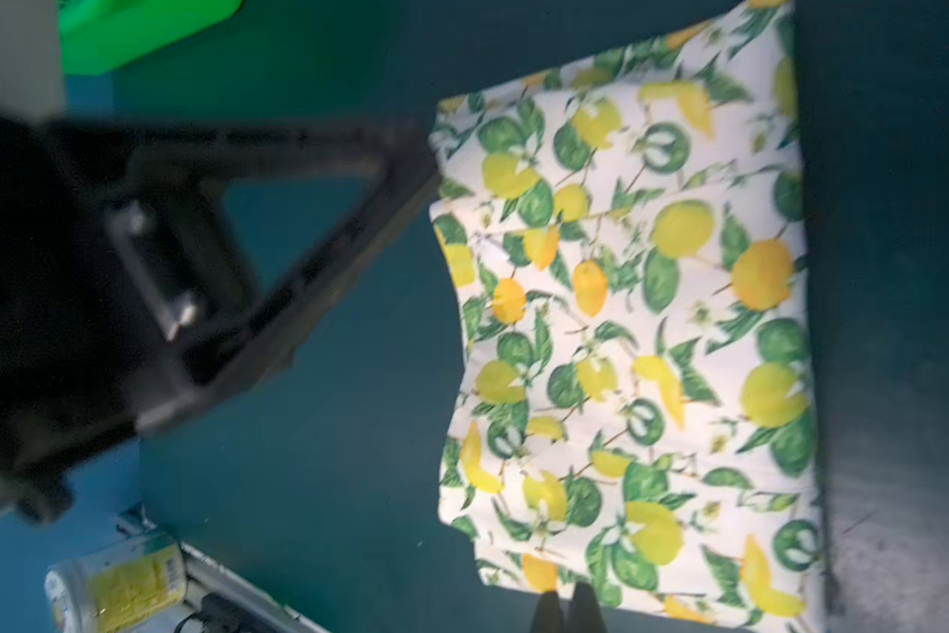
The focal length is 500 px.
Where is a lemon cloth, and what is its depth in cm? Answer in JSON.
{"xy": [620, 209], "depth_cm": 21.6}
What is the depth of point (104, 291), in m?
0.105
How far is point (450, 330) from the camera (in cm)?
29.9
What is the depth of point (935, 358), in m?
0.182
